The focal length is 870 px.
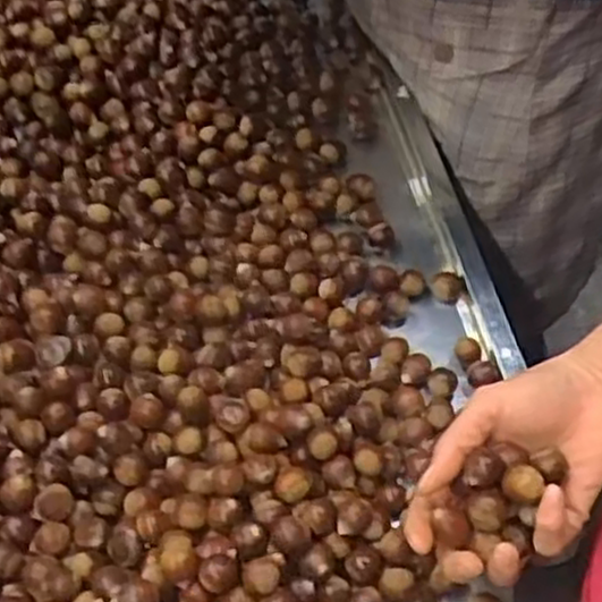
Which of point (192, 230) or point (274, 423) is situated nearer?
point (274, 423)

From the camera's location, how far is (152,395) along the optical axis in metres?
0.60

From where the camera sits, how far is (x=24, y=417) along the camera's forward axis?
0.58m

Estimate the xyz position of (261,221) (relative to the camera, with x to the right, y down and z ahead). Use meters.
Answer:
(-0.031, -0.062, 0.702)

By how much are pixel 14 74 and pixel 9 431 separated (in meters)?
0.35

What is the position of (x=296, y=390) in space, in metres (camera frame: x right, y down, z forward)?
(-0.003, 0.063, 0.604)

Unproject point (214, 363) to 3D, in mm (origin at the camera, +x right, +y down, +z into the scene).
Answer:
(-62, 46, 632)

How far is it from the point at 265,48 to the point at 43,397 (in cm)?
40.2

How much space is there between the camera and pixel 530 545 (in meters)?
0.47

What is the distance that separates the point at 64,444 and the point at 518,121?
1.410 feet

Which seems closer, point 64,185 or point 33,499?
point 33,499

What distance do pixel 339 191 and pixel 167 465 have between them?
27.5 centimetres

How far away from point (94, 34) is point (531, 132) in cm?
39.4

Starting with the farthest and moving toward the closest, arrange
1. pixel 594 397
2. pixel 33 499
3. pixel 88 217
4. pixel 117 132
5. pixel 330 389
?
pixel 117 132 > pixel 88 217 > pixel 330 389 > pixel 33 499 > pixel 594 397

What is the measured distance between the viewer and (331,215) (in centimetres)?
72.5

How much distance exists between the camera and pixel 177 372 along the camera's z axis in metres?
0.62

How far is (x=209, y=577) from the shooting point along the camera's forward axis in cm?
49.9

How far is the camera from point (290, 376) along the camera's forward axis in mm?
616

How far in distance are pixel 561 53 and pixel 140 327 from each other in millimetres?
375

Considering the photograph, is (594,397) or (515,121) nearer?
(594,397)

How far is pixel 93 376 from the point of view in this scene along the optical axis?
626 mm

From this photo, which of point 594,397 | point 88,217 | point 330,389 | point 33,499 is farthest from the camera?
point 88,217

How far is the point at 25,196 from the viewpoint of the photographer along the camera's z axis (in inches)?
27.08
